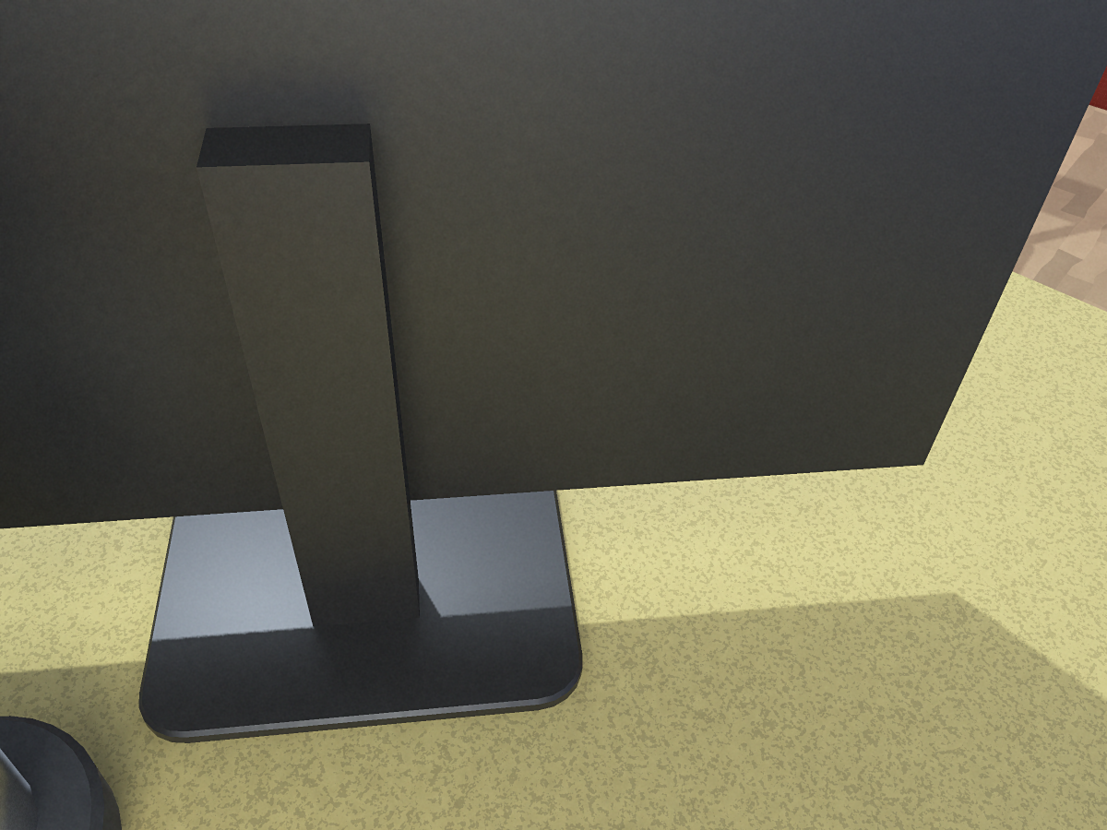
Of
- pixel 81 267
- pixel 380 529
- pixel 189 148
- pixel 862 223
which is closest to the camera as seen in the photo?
pixel 189 148

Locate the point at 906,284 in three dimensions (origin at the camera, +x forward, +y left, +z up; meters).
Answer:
(0.423, -0.153, 0.057)

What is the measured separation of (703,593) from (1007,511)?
0.665ft

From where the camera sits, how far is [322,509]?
1.449ft

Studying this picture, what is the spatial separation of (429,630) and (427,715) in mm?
46

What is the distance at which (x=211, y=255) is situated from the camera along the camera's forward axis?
1.214 ft

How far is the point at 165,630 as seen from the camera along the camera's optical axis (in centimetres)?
50.2

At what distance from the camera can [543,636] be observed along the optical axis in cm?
50.7

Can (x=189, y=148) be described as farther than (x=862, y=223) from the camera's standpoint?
No

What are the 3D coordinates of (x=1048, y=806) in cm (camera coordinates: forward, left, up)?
(46.3, -23.5, -18.6)

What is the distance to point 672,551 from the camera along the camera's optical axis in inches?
22.09

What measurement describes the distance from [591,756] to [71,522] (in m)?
0.274

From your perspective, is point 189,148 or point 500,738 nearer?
point 189,148

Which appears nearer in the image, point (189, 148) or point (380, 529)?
point (189, 148)

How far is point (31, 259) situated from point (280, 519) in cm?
22.9

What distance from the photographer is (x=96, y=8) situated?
0.302m

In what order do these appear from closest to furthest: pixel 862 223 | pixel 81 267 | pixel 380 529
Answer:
pixel 81 267 → pixel 862 223 → pixel 380 529

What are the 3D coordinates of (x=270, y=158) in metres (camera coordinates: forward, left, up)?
(0.320, 0.093, 0.084)

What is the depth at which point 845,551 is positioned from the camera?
1.857 ft

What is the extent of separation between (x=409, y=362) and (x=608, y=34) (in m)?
0.162

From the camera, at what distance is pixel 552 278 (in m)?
0.397

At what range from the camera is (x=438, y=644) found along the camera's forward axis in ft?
1.646

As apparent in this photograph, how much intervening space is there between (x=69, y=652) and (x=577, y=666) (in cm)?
26.1
